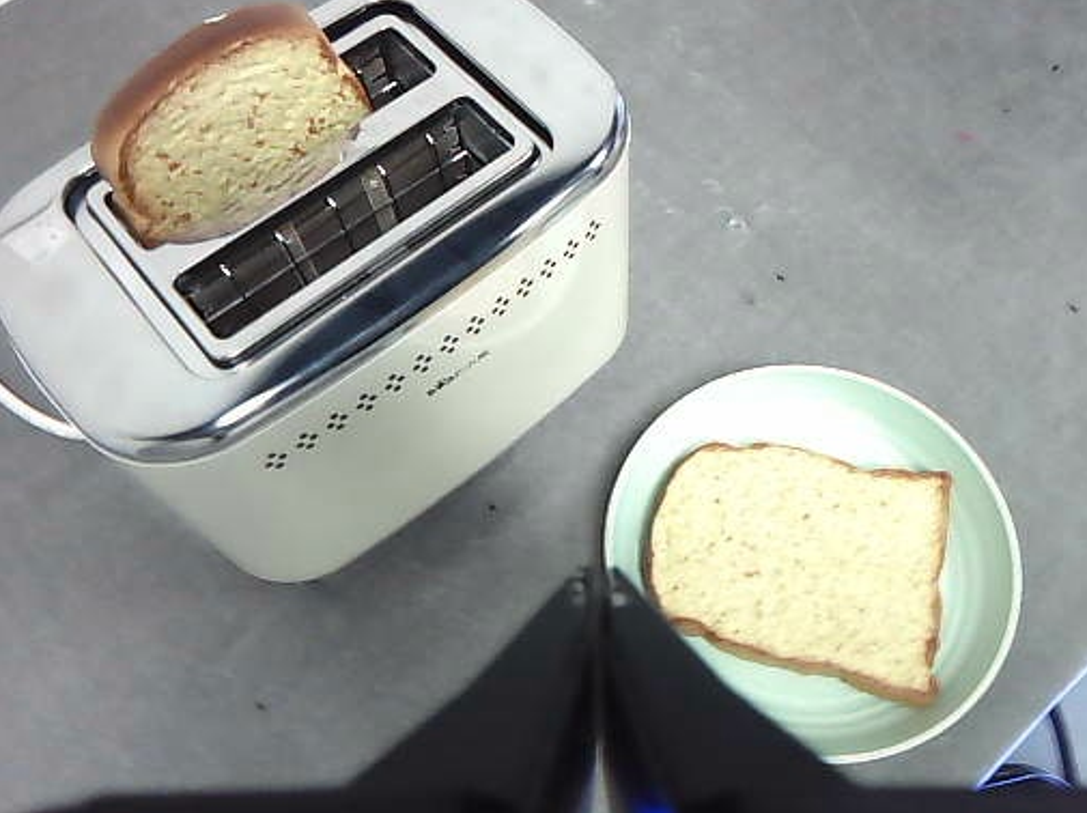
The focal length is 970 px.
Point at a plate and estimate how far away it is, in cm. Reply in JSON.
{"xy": [816, 390], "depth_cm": 52.9}
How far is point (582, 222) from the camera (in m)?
0.40
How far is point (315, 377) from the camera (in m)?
0.35
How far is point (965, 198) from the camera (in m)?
0.60
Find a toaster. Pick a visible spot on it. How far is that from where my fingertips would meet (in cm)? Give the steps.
Where the fingertips would meet: pixel (596, 600), depth ≈ 13.3 cm
Toaster: pixel (388, 315), depth ≈ 35.7 cm
Ahead = object depth − fingertip depth = 35.7 − 13.3 = 22.4 cm
Right of the fingertips ≈ -7.6 cm
Down from the fingertips ≈ -5.9 cm
Straight-line distance = √(ahead² + right² + down²) = √(22.4² + (-7.6)² + (-5.9)²) = 24.4 cm
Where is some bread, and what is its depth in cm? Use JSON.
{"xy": [808, 562], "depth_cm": 48.9}
